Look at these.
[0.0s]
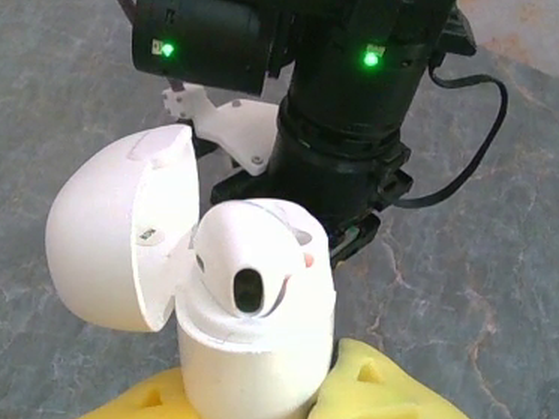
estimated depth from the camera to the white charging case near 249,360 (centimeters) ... 7
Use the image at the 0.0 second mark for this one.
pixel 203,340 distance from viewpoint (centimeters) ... 7
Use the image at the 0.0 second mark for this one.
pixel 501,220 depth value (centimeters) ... 47
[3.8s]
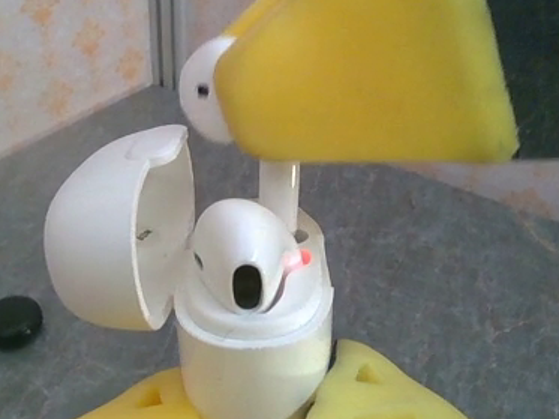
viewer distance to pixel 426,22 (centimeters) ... 7
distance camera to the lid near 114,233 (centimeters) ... 7
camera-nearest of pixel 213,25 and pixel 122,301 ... pixel 122,301
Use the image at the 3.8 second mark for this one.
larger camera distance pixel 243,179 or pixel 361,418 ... pixel 243,179
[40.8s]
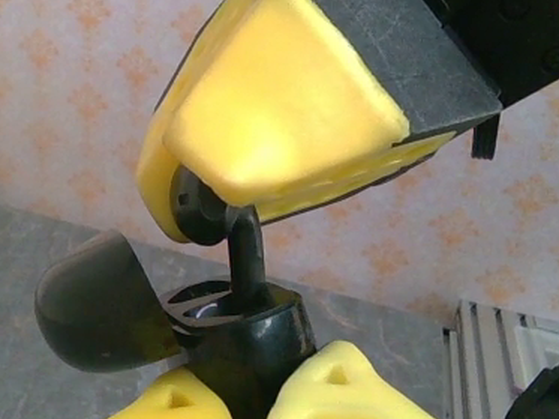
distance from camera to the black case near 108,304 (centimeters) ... 8
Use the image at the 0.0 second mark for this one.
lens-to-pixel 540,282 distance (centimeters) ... 44
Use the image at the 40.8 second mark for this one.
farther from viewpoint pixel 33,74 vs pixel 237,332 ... pixel 33,74
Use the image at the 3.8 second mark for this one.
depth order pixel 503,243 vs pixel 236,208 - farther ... pixel 503,243
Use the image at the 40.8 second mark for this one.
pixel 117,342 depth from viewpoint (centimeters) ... 8
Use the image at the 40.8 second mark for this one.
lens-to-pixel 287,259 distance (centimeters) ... 80
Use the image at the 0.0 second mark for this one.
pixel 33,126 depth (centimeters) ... 45
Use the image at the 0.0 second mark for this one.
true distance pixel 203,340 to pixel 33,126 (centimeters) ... 43
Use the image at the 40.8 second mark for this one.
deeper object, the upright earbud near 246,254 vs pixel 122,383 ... pixel 122,383
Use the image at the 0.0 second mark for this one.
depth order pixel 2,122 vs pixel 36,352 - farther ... pixel 2,122
